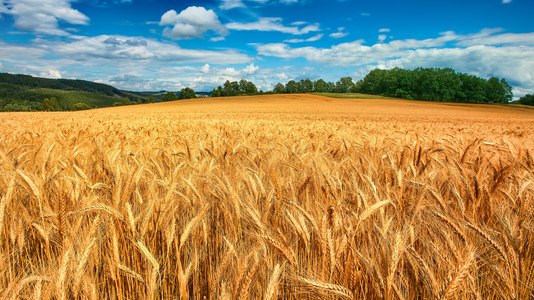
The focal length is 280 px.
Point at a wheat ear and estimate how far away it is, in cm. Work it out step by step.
Pixel: (327, 286)
Endpoints: (297, 278), (352, 294)
Span in pixels = sqrt((352 - 297)^2 + (294 - 278)^2) = 57 px
Real span: about 8.0 cm
Depth = focal length * real span / span in pixels = 280 * 8.0 / 57 = 39.3 cm
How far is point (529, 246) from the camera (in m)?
0.398
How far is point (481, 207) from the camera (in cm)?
41.1
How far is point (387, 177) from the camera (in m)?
0.426
